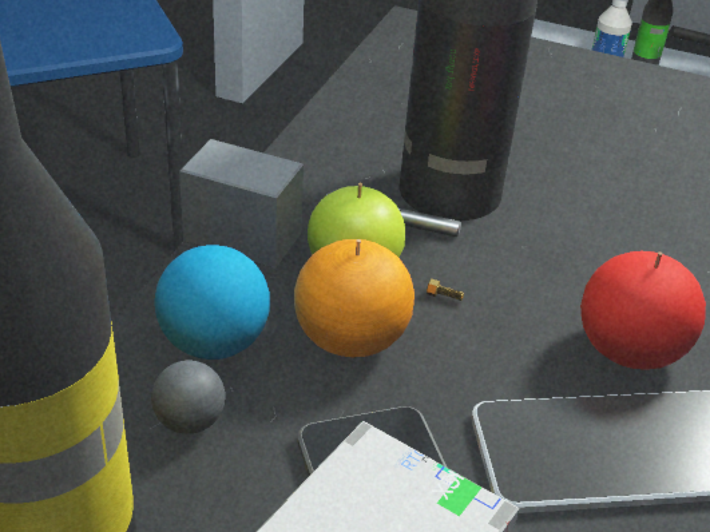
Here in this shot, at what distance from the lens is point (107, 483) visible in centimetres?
43.4

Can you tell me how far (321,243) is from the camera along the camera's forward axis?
0.648 meters

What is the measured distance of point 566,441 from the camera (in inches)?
22.39

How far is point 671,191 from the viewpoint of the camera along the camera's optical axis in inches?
30.82

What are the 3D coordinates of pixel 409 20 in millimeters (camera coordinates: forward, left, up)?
(983, -52, 232)

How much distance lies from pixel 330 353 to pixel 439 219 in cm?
14.6

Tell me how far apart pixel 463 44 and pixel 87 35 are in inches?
51.46

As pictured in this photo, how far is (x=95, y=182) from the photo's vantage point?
2.266 metres

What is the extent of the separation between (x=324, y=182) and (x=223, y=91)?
1.856 meters

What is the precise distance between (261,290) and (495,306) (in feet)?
0.536

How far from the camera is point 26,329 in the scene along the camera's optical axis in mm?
357

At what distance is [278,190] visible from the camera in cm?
65.1

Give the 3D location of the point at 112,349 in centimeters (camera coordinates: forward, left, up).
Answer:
(41.3, 9.7, -3.3)

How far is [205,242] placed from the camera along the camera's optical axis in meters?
0.692

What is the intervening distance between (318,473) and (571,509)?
24.3 cm

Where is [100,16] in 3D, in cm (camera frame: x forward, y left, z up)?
(187.4, 45.9, 45.0)

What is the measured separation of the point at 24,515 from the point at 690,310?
377mm

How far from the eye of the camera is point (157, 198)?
223.3 cm
